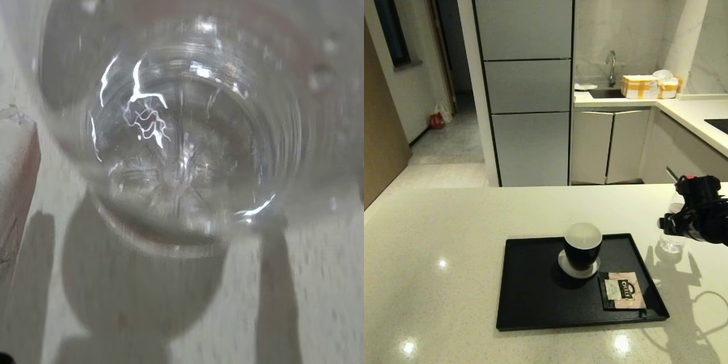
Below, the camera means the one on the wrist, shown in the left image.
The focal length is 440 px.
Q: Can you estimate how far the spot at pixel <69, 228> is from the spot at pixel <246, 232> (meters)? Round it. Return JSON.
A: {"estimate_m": 0.07}
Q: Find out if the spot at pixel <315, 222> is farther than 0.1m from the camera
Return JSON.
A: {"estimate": true}
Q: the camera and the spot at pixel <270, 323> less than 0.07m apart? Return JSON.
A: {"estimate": false}
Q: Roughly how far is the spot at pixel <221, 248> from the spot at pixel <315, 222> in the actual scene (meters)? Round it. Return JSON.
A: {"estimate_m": 0.04}
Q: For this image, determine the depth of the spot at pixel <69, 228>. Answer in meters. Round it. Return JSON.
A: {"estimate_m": 0.18}
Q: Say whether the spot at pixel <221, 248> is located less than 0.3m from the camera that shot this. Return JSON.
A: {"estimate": true}
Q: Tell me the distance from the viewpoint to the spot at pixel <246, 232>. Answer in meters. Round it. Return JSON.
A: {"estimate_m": 0.18}
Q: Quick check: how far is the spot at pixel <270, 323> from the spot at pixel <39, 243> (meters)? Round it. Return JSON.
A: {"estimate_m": 0.10}
